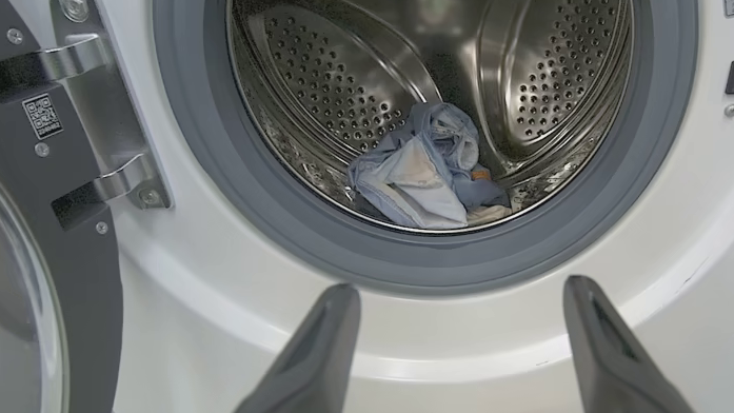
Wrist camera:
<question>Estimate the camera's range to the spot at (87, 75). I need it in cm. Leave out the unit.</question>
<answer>29.9</answer>
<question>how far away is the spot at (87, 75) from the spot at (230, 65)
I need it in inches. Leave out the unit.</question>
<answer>2.8</answer>
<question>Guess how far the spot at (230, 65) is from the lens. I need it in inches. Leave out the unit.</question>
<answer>12.9</answer>
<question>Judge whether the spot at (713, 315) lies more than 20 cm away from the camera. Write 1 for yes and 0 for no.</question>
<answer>1</answer>
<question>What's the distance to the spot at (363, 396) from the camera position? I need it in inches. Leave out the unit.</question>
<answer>16.7</answer>
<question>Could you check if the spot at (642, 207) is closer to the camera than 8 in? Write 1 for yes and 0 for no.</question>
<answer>0</answer>
